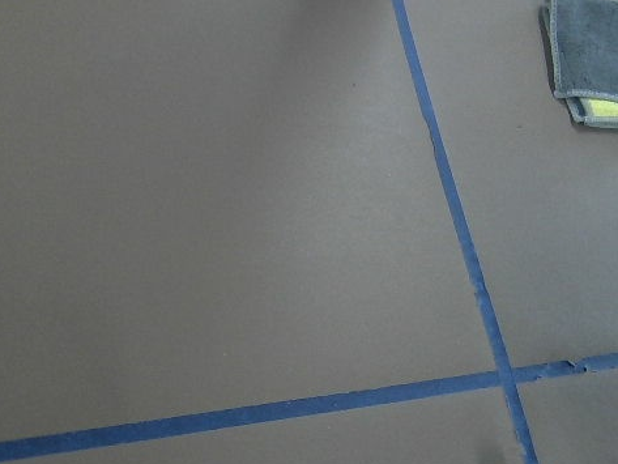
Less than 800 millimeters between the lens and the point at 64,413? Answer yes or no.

yes

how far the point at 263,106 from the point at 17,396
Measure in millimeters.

I'd say 235 millimeters.

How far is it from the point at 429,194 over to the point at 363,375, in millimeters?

Somewhere around 138 millimeters.

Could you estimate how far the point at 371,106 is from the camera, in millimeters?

Close to 443 millimeters.

